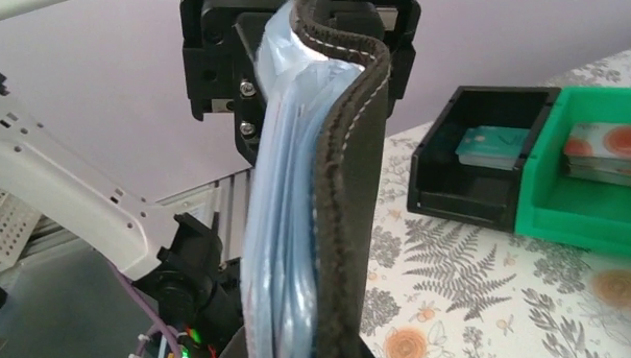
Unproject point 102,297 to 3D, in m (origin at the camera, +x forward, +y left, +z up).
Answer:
(0.637, 0.313, -0.175)

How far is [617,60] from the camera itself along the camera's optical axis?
0.648 metres

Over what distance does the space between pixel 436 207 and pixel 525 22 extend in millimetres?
341

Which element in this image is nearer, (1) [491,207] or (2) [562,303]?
(2) [562,303]

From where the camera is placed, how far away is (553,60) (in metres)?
0.701

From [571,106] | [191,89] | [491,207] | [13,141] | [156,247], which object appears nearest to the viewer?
[191,89]

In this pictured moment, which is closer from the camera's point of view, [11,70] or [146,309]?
[146,309]

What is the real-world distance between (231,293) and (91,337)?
214 millimetres

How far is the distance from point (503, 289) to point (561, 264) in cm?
6.0

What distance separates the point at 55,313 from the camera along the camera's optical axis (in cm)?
64.7

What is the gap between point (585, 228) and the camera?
416 mm

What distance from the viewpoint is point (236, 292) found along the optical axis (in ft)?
1.779

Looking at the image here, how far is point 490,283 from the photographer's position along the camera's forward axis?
45.2cm

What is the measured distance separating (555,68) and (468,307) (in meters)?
0.456

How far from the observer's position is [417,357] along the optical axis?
1.371 feet

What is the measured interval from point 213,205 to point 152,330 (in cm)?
23.5

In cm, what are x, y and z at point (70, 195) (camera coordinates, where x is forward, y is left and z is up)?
(35.9, 20.3, -1.4)

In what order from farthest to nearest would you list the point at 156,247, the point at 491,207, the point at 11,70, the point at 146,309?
the point at 11,70, the point at 491,207, the point at 146,309, the point at 156,247

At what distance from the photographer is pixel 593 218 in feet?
1.356

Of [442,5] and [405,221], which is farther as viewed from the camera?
[442,5]

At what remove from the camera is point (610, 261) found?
42.6 cm

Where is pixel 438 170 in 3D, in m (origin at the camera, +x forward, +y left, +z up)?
(0.557, -0.150, 0.010)

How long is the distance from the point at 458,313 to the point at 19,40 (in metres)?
0.651
